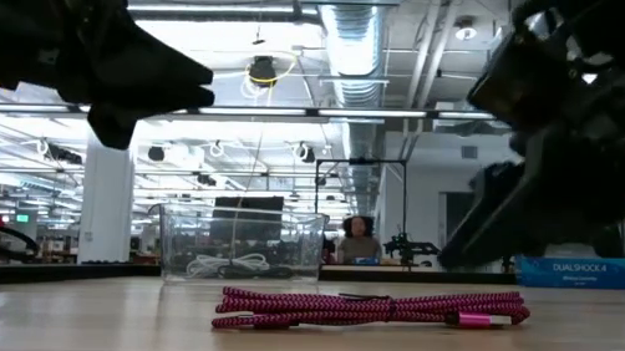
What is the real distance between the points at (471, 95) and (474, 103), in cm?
0.7
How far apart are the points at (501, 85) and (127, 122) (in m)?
0.296
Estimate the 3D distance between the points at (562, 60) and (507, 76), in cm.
2.9
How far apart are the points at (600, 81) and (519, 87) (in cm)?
7.5
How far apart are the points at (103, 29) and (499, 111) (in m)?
0.265
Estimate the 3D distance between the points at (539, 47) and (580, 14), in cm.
6.1
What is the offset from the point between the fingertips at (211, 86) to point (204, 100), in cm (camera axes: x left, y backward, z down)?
0.8, -0.7, 0.9
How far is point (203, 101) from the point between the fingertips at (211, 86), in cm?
1.6
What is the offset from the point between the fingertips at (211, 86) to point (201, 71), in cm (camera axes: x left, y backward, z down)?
0.1, 1.7, -0.6
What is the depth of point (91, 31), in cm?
26.4
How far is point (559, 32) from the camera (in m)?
0.218
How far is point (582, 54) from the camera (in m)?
0.273
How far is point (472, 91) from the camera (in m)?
0.264
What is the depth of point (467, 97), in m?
0.270
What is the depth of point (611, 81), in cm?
16.3
